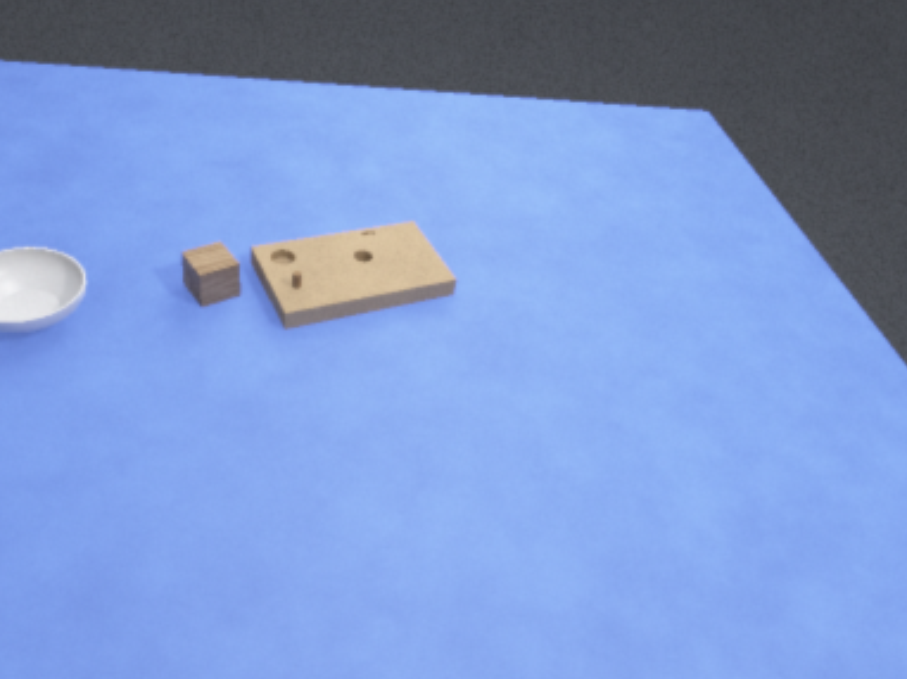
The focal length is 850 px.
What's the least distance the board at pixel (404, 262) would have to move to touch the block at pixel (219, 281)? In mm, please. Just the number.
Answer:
21
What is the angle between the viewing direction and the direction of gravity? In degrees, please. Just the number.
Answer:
48
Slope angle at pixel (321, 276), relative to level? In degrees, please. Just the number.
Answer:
0
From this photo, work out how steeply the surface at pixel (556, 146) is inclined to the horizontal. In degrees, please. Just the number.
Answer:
0
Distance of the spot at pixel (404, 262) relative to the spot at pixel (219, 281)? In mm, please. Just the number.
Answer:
163
